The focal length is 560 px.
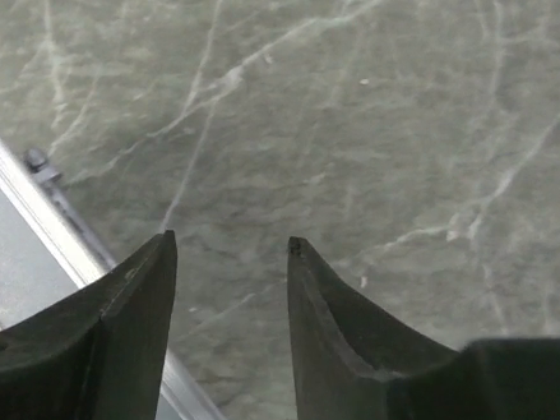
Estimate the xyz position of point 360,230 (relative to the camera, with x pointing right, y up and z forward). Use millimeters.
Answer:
(60, -15, 422)

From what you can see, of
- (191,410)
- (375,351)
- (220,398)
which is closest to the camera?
(375,351)

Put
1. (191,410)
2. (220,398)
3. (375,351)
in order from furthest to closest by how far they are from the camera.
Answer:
(220,398)
(191,410)
(375,351)

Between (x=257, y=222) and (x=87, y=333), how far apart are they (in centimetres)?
34.3

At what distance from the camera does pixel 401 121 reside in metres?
0.429

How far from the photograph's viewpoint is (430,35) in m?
0.434

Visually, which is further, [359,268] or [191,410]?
[359,268]

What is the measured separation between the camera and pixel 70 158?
1.396 feet

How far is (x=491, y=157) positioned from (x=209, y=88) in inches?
8.78

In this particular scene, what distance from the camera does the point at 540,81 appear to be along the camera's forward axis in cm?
43.2

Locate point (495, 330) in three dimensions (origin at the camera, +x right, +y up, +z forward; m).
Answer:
(0.157, -0.087, 0.418)

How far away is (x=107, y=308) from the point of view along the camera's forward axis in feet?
0.299

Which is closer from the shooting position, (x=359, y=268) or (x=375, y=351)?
(x=375, y=351)

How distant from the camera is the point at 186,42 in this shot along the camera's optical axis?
17.05 inches

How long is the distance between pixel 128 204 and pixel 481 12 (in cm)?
31.6

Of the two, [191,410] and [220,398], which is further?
[220,398]

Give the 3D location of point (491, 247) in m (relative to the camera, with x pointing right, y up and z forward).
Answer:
(0.157, -0.027, 0.422)

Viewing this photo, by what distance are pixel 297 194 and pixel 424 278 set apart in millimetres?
112

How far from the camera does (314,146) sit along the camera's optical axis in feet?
1.402

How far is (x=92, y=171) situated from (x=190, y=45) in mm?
127

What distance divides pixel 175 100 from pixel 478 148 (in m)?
0.237

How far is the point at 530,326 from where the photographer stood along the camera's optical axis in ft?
1.372

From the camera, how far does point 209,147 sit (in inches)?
16.80
